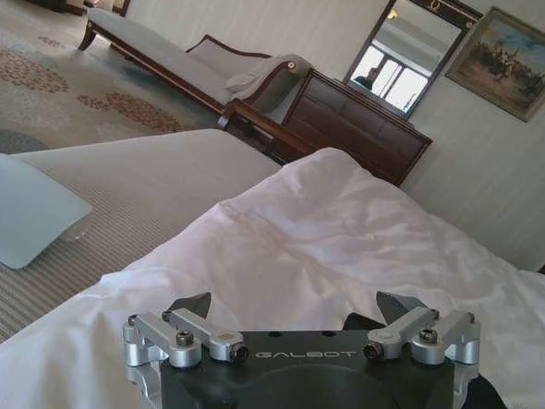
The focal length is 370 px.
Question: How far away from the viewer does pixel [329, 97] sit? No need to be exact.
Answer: 120 in

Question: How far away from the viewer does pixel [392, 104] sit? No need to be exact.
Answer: 132 in

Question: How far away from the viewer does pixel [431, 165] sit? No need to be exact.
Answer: 134 in

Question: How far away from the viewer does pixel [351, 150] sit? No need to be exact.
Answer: 121 in

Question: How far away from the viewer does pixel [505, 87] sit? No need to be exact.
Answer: 122 in

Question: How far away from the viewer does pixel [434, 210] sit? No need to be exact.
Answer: 137 in

